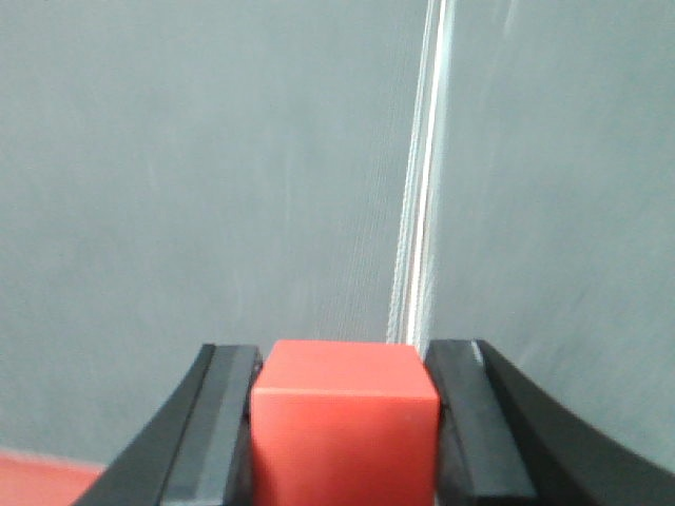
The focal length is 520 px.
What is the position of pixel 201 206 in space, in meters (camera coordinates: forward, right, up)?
(0.401, -0.104, 0.023)

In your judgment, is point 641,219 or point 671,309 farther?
point 641,219

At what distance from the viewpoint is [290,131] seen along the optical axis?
44.8 cm

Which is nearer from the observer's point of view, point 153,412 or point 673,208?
point 153,412

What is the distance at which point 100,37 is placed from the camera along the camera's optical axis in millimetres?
519

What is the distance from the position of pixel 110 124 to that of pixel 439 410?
1.443 feet

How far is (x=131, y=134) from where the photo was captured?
1.460 feet

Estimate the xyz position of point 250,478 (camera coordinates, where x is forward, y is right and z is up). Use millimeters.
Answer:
(82, -13, -38)

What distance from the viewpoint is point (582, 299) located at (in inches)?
14.08

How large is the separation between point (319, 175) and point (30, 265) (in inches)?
8.59

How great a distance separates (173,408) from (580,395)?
30.1 centimetres

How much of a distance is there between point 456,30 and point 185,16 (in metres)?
0.275

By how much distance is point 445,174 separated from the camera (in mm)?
420

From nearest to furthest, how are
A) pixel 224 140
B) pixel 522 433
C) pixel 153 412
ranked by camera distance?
pixel 522 433
pixel 153 412
pixel 224 140

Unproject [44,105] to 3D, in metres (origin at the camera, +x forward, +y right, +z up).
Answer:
(0.465, -0.258, 0.115)

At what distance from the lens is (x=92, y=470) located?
0.956 feet

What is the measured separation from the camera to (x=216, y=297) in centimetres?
35.6

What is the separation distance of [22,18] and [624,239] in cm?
59.7

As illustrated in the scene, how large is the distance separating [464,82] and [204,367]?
1.454 feet

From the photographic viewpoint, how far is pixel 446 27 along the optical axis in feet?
1.727

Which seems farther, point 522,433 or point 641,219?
point 641,219

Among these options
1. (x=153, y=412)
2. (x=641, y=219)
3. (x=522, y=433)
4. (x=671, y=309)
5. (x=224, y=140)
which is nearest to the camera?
(x=522, y=433)

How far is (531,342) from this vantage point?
339mm
